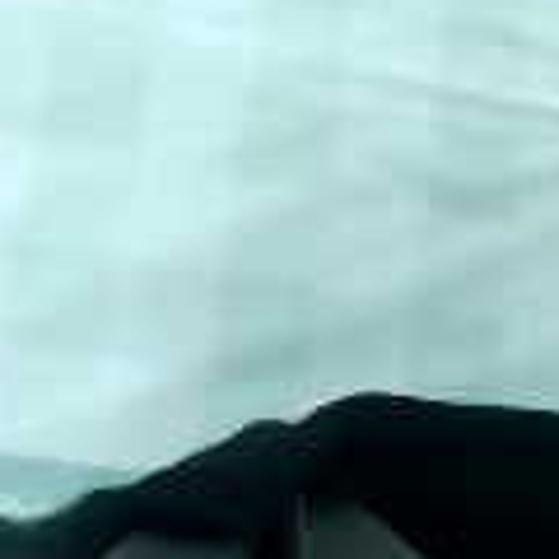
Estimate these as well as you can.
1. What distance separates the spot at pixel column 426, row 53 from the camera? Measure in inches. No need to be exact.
Around 19 in
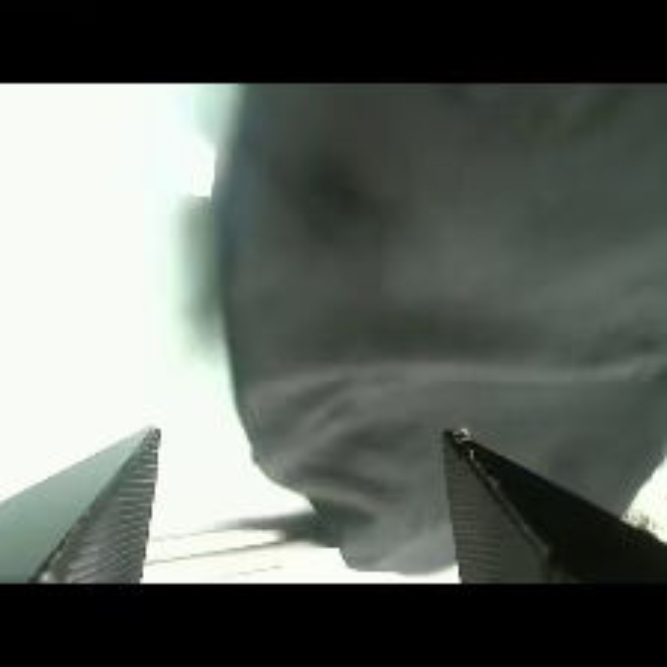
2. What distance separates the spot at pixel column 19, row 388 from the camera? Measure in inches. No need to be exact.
Around 7 in
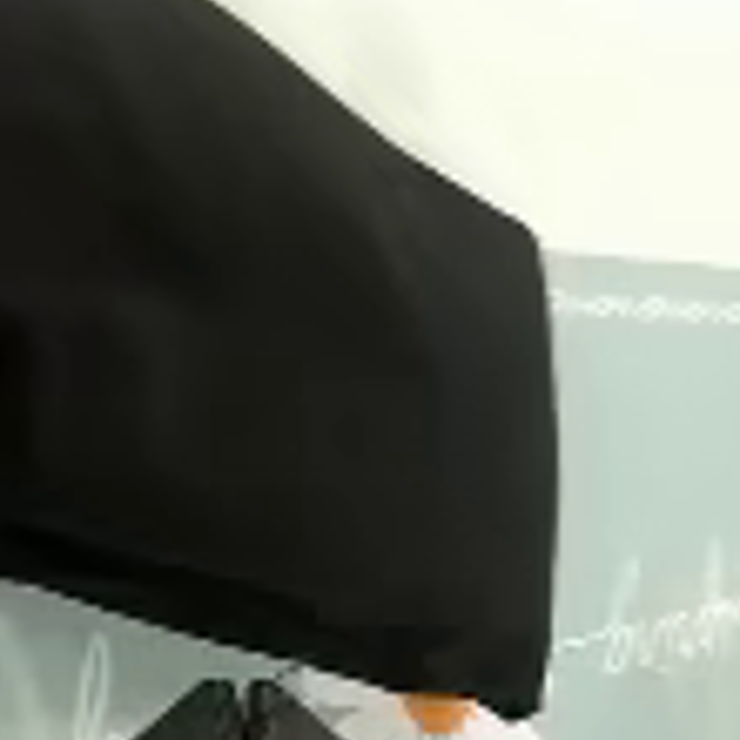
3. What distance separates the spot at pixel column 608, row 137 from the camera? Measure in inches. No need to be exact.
Around 24 in
